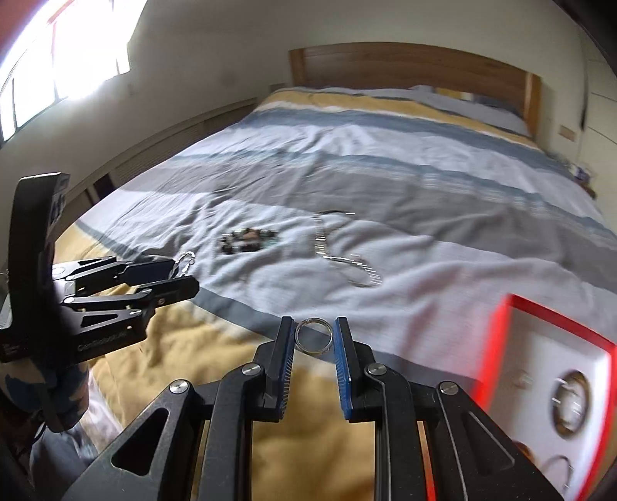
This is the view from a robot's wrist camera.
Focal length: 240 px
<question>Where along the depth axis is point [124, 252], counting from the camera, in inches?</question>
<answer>13.2 in, roughly.</answer>
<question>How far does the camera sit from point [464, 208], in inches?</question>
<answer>I'd say 12.9 in.</answer>
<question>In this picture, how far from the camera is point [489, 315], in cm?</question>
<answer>Point [489, 315] sits about 19.6 cm away.</answer>
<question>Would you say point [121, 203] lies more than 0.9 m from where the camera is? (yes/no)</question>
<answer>No</answer>
